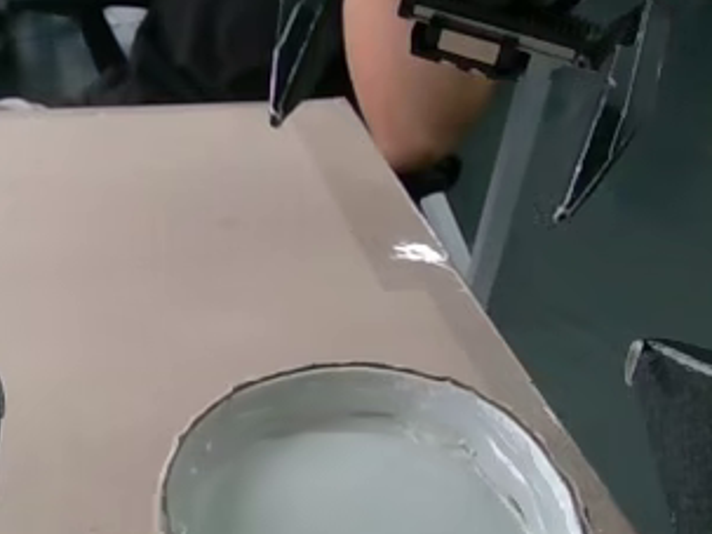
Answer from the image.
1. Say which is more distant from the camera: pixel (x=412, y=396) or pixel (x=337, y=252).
pixel (x=337, y=252)
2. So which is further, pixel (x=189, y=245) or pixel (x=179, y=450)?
pixel (x=189, y=245)
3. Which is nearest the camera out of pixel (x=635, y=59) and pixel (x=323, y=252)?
pixel (x=635, y=59)
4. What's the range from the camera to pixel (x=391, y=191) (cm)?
about 54.3 cm
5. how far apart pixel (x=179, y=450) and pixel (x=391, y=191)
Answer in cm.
about 42.8 cm
